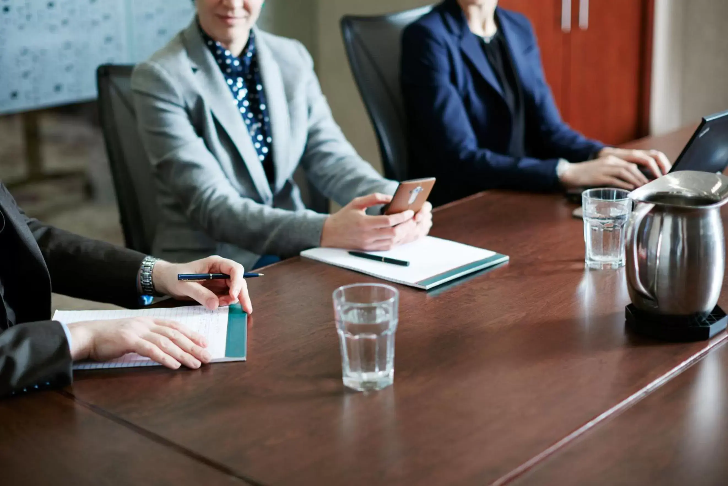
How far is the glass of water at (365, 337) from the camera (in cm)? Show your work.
Opposite edges: (365, 283), (365, 391)
Actual size ~ 13.2 cm
Size in pixels = 391 - 283 = 108 px
Focal length ~ 870 px
Distance from the camera = focal length * actual size / size in pixels = 870 * 13.2 / 108 = 106.3 cm
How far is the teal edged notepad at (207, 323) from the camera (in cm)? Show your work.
Opposite edges: (52, 320), (244, 312)
Actual size ~ 27.9 cm
Size in pixels = sqrt((244 - 52)**2 + (320 - 312)**2) = 192 px
Distance from the camera = focal length * actual size / size in pixels = 870 * 27.9 / 192 = 126.4 cm
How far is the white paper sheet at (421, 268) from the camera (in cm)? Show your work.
Opposite edges: (301, 253), (508, 258)
Actual size ~ 37.1 cm
Size in pixels = sqrt((508 - 301)**2 + (258 - 253)**2) = 207 px
Distance from the camera = focal length * actual size / size in pixels = 870 * 37.1 / 207 = 155.9 cm
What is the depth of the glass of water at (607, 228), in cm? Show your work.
Opposite edges: (606, 187), (609, 268)
Actual size ~ 14.3 cm
Size in pixels = sqrt((609 - 606)**2 + (268 - 187)**2) = 81 px
Distance from the camera = focal length * actual size / size in pixels = 870 * 14.3 / 81 = 153.6 cm
